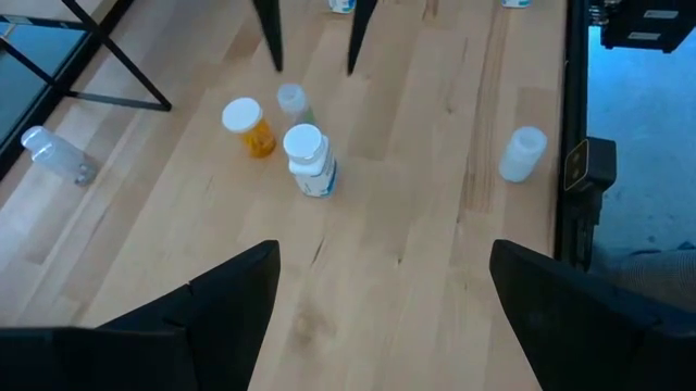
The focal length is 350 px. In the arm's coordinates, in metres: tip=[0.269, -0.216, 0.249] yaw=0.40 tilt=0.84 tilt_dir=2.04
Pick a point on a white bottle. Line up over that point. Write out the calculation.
White bottle: at (306, 142)
Going straight down, the gripper lands at: (384, 344)
Gap right in the image: about -0.069 m
Gap up in the image: about 0.178 m
Image right, in the arm's axes = (cos(yaw), sin(yaw)) = (cos(0.40), sin(0.40)) = (0.921, 0.389)
Image up, in the arm's axes = (-sin(yaw), cos(yaw)) = (-0.389, 0.921)
Move = gap right * image right + gap up * image up = -0.069 * (0.921, 0.389) + 0.178 * (-0.389, 0.921) = (-0.133, 0.137) m
New position = tip + move = (0.269, -0.216) + (-0.133, 0.137) = (0.136, -0.079) m
Length of the move = sqrt((-0.133)^2 + 0.137^2) = 0.191 m
Already lined up (within 0.02 m)? 0.191 >= 0.02, so no
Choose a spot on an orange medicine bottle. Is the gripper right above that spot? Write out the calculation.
Orange medicine bottle: at (245, 123)
Going straight down, the gripper lands at: (384, 344)
Gap right in the image: about -0.146 m
Gap up in the image: about 0.225 m
Image right, in the arm's axes = (cos(yaw), sin(yaw)) = (cos(0.40), sin(0.40)) = (0.921, 0.389)
Image up, in the arm's axes = (-sin(yaw), cos(yaw)) = (-0.389, 0.921)
Move = gap right * image right + gap up * image up = -0.146 * (0.921, 0.389) + 0.225 * (-0.389, 0.921) = (-0.222, 0.150) m
New position = tip + move = (0.269, -0.216) + (-0.222, 0.150) = (0.047, -0.066) m
Length of the move = sqrt((-0.222)^2 + 0.150^2) = 0.268 m
Lined up (within 0.02 m)? 0.268 >= 0.02, so no
